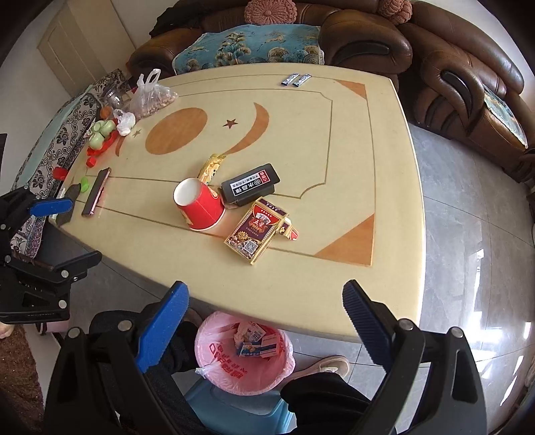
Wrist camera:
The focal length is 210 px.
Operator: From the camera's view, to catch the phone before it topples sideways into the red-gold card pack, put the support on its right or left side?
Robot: right
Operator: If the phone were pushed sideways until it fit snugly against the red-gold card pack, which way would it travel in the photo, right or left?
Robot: right
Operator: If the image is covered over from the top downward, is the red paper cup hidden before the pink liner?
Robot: yes
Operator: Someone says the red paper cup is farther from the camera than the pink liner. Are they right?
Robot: no
